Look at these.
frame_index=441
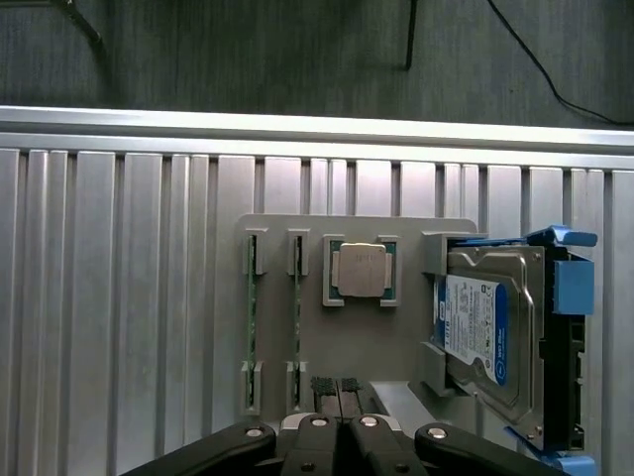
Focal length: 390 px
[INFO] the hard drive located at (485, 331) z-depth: 24.4 cm
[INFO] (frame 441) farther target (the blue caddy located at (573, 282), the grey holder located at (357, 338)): the grey holder
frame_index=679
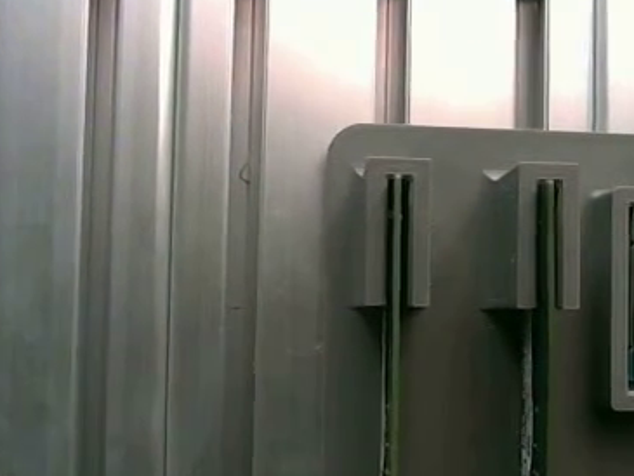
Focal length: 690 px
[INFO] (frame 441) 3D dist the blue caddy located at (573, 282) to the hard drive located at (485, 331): 7.1 cm
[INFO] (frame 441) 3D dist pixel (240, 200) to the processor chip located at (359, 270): 11.7 cm
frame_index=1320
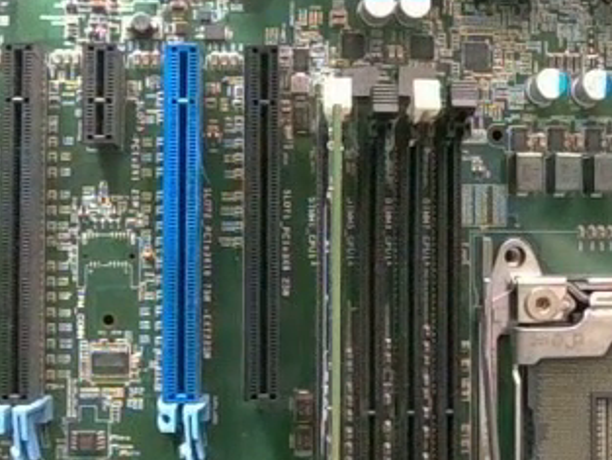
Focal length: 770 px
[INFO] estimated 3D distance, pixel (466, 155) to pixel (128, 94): 9.1 cm
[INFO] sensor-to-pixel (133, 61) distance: 20.2 cm
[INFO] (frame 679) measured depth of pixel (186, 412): 18.5 cm
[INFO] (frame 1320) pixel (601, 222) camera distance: 20.8 cm
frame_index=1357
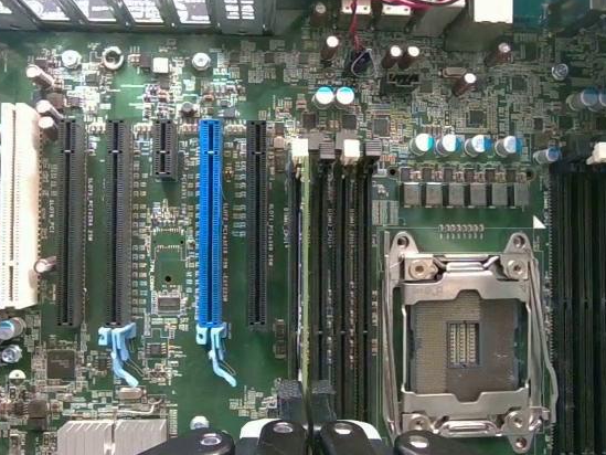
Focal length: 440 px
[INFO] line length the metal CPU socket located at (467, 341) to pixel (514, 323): 2.4 cm
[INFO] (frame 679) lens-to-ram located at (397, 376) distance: 15.8 cm
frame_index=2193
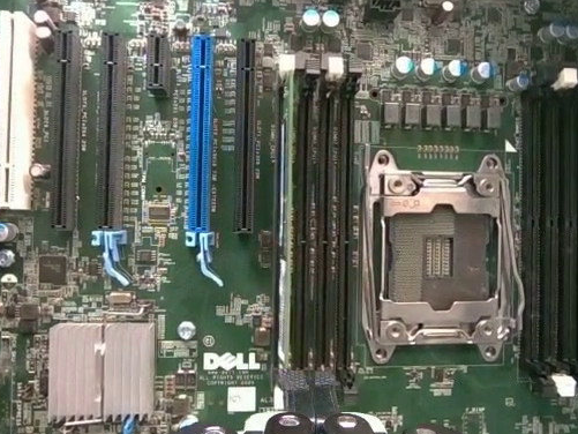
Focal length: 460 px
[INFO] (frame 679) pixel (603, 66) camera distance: 19.8 cm
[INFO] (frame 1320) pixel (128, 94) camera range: 20.2 cm
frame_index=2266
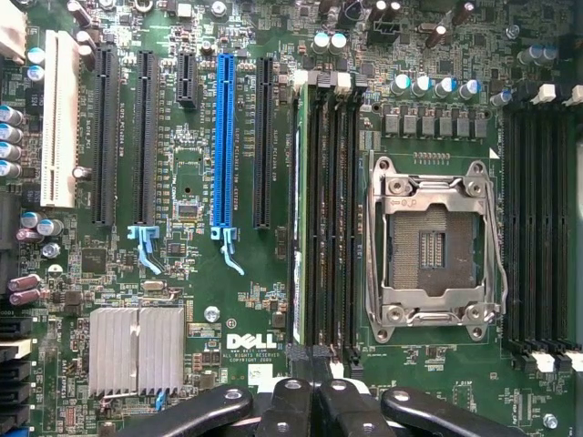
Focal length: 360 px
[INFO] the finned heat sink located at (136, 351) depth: 18.1 cm
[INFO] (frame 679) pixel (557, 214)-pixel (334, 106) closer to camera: pixel (557, 214)
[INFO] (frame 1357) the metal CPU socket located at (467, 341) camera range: 20.3 cm
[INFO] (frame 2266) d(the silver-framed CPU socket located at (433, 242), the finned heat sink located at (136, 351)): 16.9 cm
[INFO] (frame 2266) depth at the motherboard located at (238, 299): 19.4 cm
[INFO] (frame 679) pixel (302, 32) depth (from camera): 19.6 cm
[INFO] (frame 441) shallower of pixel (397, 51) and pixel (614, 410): pixel (614, 410)
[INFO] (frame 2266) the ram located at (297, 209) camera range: 18.2 cm
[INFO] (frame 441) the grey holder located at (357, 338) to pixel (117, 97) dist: 114.4 cm
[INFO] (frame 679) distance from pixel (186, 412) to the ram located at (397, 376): 6.2 cm
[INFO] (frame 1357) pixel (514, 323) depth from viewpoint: 20.5 cm
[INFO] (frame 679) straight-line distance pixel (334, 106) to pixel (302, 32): 2.3 cm
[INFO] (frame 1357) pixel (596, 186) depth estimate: 21.1 cm
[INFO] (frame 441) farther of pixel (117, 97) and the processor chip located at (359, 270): pixel (117, 97)
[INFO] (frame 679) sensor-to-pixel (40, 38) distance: 19.6 cm
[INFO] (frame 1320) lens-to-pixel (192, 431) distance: 18.9 cm
